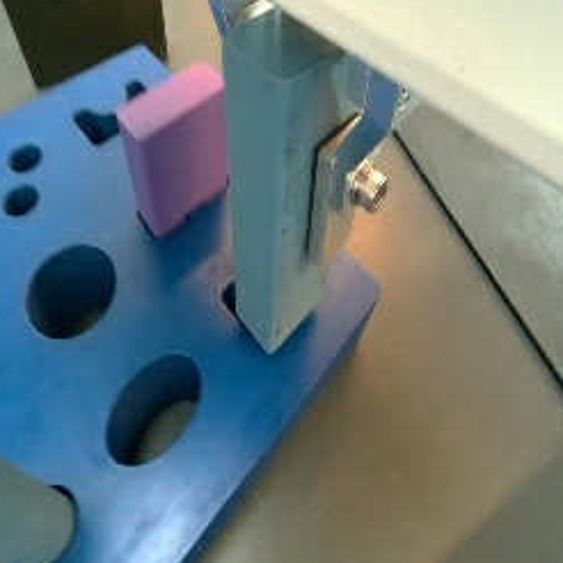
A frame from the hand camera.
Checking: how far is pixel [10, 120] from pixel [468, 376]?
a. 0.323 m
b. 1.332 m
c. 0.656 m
a. 0.323 m

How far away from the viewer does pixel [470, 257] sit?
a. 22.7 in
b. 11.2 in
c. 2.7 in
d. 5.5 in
b. 11.2 in

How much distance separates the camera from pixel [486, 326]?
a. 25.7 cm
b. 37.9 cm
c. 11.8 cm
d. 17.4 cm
a. 25.7 cm

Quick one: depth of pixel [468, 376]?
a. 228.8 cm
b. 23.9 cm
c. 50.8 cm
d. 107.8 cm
b. 23.9 cm

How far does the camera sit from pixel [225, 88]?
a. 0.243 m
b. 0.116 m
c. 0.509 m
b. 0.116 m

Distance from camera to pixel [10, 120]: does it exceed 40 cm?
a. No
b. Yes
a. No

